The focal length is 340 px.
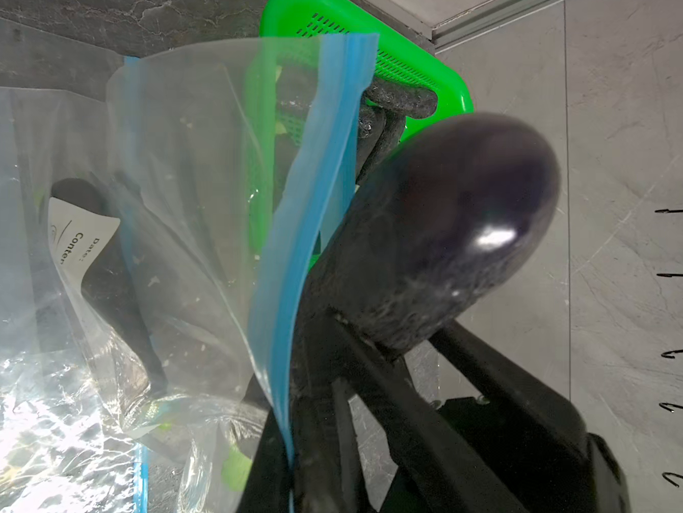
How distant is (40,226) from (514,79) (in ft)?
2.338

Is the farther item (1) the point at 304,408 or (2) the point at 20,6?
(2) the point at 20,6

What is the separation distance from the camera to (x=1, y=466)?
221 millimetres

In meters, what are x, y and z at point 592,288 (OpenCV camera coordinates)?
(0.372, 0.041, 0.583)

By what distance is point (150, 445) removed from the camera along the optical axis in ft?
0.960

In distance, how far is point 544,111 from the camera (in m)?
0.603

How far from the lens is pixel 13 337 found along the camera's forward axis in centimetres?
21.9

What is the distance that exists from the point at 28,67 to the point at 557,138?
691 millimetres

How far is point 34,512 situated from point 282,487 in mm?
308

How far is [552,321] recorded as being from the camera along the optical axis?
2.042 ft

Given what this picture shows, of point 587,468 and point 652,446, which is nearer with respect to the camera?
point 587,468

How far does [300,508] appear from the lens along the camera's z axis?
0.215 feet

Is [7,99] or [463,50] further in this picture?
[463,50]

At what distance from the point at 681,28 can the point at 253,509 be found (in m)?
0.703

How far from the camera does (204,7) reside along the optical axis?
30.6 cm

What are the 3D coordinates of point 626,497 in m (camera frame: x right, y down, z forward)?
(0.073, 0.058, 0.106)

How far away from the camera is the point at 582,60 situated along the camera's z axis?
56.4 centimetres
